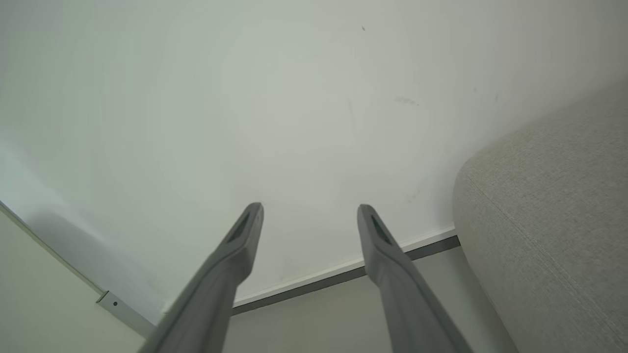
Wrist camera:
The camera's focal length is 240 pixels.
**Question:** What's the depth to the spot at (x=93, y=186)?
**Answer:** Depth: 70.5 cm.

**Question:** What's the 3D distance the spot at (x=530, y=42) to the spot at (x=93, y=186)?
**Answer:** approx 112.5 cm

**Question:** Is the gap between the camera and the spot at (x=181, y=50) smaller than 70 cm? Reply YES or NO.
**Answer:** YES.

